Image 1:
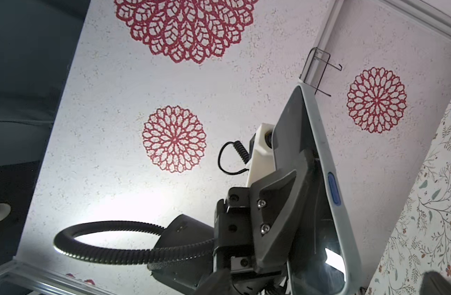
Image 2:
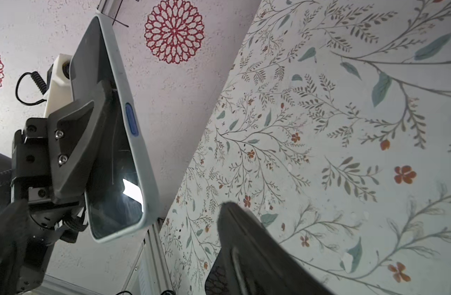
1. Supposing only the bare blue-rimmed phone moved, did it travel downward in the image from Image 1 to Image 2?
no
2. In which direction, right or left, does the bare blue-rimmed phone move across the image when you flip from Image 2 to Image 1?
right
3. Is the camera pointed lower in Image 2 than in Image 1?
yes
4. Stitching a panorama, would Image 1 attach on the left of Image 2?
yes
